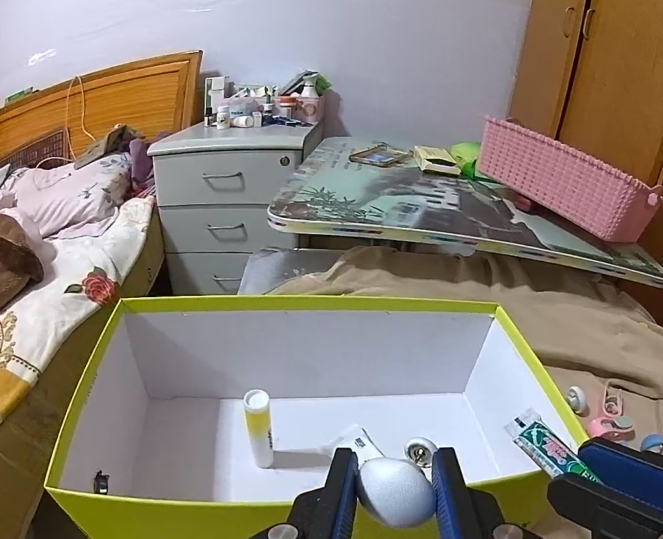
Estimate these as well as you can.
Estimate depth: the spot at 188,377. No need to be exact. I'd estimate 27 centimeters.
which is nearer, the spot at 644,326 or the spot at 128,517 I'd say the spot at 128,517.
Give me the depth of the spot at 446,77. No need to be exact. About 121 centimeters from the camera.
ok so the spot at 564,109 and the spot at 334,50, which one is further away from the camera in this shot That's the spot at 334,50.
Find the distance between the spot at 299,245 and the camera. No need to be exact. The camera is 103 centimeters from the spot at 299,245.
What distance is there between the spot at 334,50 and the spot at 128,517? No need to be exact. The distance is about 137 centimeters.
